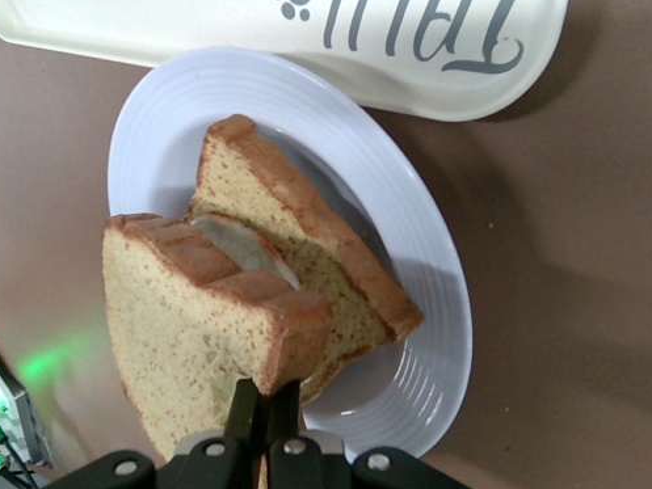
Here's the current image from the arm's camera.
Find the depth of the plate at (x=417, y=232). Tell me briefly.
The z-distance from the camera to the plate at (x=417, y=232) is 18.5 cm.
Find the depth of the spot at pixel (x=160, y=334). Tell me briefly.
The z-distance from the camera to the spot at pixel (x=160, y=334) is 20.2 cm.
Find the depth of the spot at pixel (x=144, y=446). Tell me briefly.
The z-distance from the camera to the spot at pixel (x=144, y=446) is 50.5 cm.
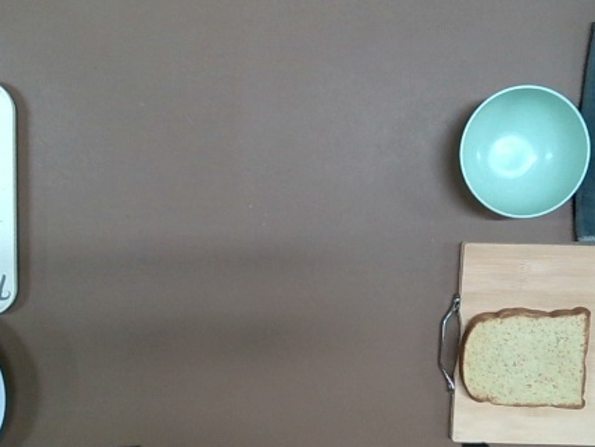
Find the depth of the spot at pixel (x=3, y=9). Tell me briefly.
The z-distance from the camera to the spot at pixel (x=3, y=9) is 62.5 cm.
Find the depth of the spot at pixel (x=13, y=253). Tell me briefly.
The z-distance from the camera to the spot at pixel (x=13, y=253) is 64.1 cm.
Find the depth of the spot at pixel (x=58, y=161). Tell me briefly.
The z-distance from the camera to the spot at pixel (x=58, y=161) is 63.2 cm.
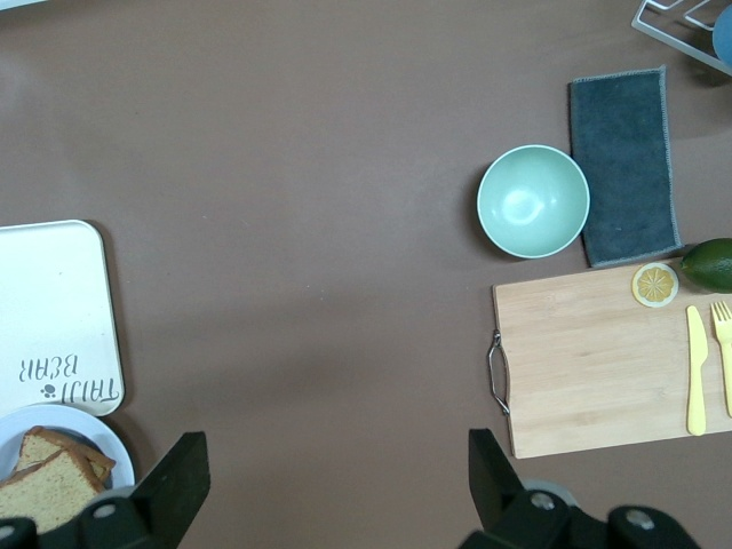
Find the depth of the pale round plate at (x=109, y=452). Tell me briefly.
The z-distance from the camera to the pale round plate at (x=109, y=452) is 57.9 cm.
Find the depth of the spot at pixel (x=701, y=418). Tell me briefly.
The z-distance from the camera to the spot at pixel (x=701, y=418) is 58.1 cm.
Find the depth of the spot at pixel (x=699, y=515). Tell me briefly.
The z-distance from the camera to the spot at pixel (x=699, y=515) is 60.2 cm.
